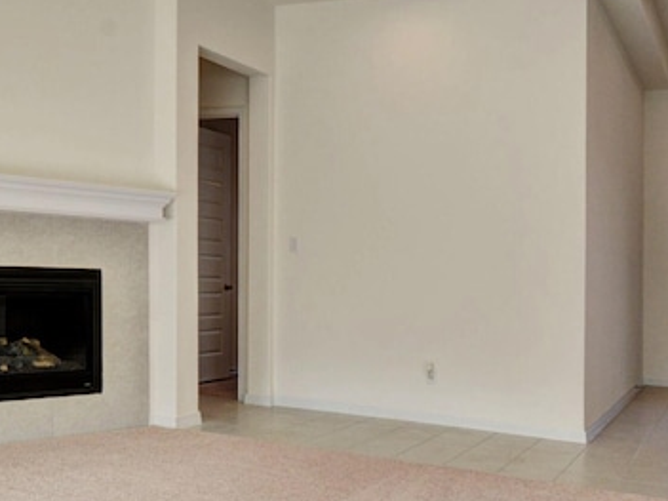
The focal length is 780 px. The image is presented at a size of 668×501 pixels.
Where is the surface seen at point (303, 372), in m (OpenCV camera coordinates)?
(-0.22, 0.90, 5.83)

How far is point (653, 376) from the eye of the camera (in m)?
7.33

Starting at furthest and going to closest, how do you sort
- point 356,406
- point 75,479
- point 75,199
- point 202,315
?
point 202,315
point 356,406
point 75,199
point 75,479

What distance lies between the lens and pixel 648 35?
5742 mm

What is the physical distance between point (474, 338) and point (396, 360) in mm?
608

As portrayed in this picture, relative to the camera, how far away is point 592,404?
16.5ft

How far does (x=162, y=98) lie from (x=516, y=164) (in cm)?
231

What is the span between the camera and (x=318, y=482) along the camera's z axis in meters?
3.71

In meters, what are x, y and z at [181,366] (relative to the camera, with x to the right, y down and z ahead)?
(-0.95, 0.74, 5.06)

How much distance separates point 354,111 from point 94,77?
1767mm

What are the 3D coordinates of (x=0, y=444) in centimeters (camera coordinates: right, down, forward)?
(-183, 107, 450)

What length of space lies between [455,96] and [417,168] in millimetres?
554

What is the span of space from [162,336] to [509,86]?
275 centimetres

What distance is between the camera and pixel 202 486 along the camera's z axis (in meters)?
3.64

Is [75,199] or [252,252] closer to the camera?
[75,199]

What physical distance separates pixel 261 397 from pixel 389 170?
1.95 m

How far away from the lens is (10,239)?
4.60 m

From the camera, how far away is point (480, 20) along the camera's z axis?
5196 millimetres

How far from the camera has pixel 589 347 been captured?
192 inches

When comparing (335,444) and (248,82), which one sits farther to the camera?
(248,82)

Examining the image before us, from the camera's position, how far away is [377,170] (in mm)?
5557

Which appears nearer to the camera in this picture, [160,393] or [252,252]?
[160,393]

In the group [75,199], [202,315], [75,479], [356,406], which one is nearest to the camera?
[75,479]
